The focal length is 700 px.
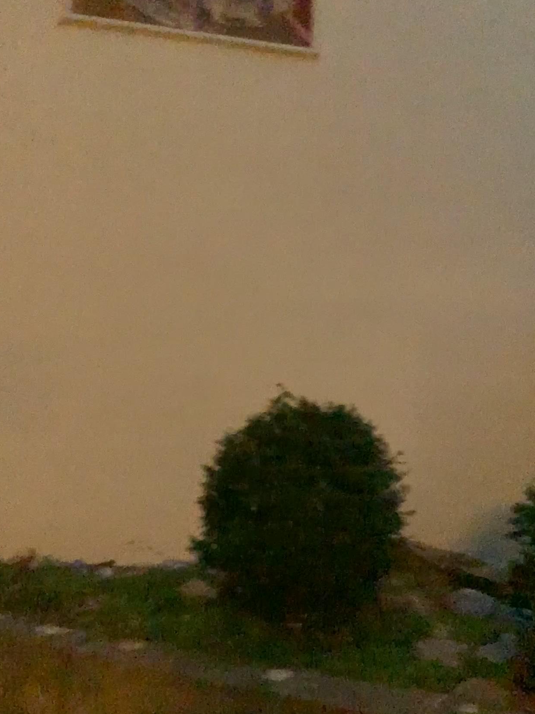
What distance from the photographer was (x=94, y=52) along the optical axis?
186 inches

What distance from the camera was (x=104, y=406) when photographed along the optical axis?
15.3ft

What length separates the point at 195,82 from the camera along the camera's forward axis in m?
4.88

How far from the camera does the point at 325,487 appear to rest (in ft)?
9.37

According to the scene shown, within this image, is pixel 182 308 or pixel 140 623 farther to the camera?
pixel 182 308

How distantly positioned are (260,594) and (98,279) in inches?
98.7

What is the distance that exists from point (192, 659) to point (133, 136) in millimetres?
3402

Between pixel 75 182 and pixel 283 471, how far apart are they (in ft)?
9.05

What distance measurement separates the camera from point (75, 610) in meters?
3.44

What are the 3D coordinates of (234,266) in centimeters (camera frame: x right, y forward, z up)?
(-23, 489, 64)

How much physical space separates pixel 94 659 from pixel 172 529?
5.50 feet

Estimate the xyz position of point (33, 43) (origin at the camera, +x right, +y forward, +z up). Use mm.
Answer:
(-1566, 4638, 2102)

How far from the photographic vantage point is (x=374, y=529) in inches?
115

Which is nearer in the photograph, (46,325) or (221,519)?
(221,519)

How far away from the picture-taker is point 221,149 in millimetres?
4906

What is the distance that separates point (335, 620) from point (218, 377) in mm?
2199

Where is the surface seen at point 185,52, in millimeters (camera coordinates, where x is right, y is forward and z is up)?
(-573, 4856, 2140)

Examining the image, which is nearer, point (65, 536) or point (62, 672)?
point (62, 672)

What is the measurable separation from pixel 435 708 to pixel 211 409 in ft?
9.10

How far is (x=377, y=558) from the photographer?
2948mm

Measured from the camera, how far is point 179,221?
15.8ft
